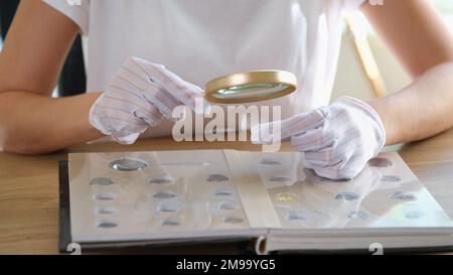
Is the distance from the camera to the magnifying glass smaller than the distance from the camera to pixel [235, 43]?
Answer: Yes
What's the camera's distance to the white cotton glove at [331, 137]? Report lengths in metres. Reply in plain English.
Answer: The distance between the camera and the white cotton glove at [331, 137] comes out to 1.40 meters.
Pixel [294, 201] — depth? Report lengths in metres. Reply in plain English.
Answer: The camera sees pixel [294, 201] at a depth of 1.33 meters.
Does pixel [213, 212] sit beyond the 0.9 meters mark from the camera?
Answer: Yes
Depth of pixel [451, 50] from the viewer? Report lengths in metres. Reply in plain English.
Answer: The camera sees pixel [451, 50] at a depth of 1.74 meters.
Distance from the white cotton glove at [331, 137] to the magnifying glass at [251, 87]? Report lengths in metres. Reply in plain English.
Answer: Measured point to point, the magnifying glass at [251, 87] and the white cotton glove at [331, 137] are 0.14 meters apart.
